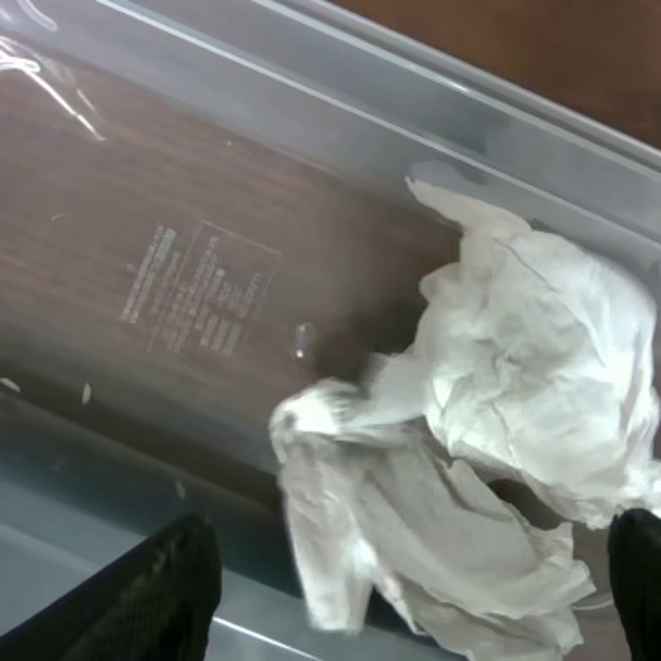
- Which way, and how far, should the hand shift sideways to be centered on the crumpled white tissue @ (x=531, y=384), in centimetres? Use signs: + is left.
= -3.4
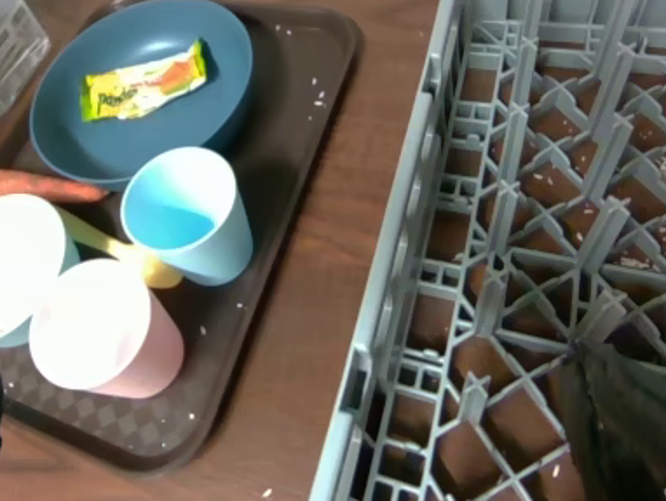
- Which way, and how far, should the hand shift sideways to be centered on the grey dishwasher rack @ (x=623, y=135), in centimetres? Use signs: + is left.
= -19.6
